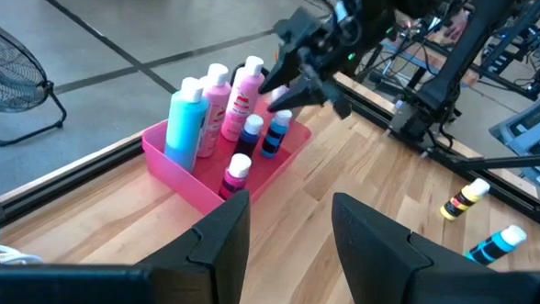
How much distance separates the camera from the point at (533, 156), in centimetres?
Roughly 65.7 cm.
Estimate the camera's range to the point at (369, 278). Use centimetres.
About 7.6 cm from the camera.
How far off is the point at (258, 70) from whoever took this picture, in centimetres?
49.0 cm, roughly.
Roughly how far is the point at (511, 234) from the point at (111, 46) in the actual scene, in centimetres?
Straight line: 257.8 cm.
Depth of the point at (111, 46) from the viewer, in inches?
The camera is 89.1 in from the point at (111, 46).
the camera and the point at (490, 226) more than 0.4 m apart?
Yes.
